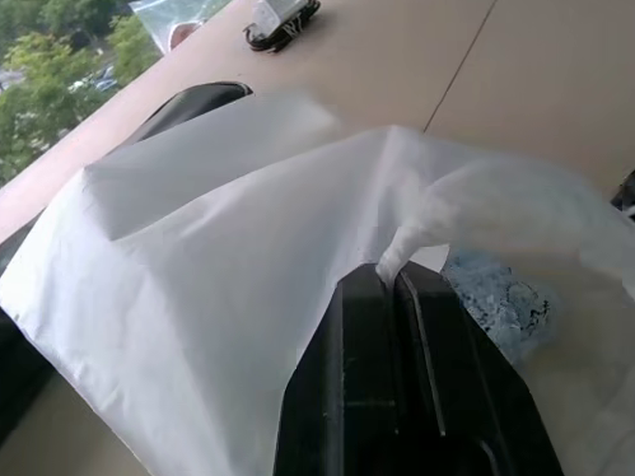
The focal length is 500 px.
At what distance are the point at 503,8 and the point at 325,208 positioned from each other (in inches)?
14.04

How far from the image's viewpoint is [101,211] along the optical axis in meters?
0.177

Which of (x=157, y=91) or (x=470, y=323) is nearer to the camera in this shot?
(x=470, y=323)

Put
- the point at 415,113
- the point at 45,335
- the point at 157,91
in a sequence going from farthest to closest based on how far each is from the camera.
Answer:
the point at 157,91, the point at 415,113, the point at 45,335

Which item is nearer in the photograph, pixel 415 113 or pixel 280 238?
pixel 280 238

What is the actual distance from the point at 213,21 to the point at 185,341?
25.41 inches

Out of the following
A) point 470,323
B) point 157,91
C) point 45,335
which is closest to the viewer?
point 470,323

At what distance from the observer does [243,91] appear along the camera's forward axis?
39.2 cm

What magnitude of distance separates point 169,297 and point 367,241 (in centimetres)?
5.1

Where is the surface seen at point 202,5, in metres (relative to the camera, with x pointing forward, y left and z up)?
(0.937, 0.207, 0.422)

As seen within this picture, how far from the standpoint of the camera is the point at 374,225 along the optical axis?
12.9cm

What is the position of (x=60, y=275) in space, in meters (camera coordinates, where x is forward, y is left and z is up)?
(0.173, 0.086, -0.013)

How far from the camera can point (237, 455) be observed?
0.099m

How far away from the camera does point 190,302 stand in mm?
123

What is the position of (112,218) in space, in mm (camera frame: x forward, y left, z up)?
(173, 68, 7)

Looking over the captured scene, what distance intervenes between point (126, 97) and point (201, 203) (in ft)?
1.631

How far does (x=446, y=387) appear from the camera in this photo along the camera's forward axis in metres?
0.060

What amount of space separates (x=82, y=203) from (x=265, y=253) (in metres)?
0.088

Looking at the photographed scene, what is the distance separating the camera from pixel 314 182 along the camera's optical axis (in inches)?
5.74

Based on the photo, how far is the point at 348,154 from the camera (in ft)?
0.495

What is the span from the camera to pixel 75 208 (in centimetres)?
18.3

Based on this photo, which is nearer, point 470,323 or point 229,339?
point 470,323

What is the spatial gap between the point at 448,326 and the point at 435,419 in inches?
0.58
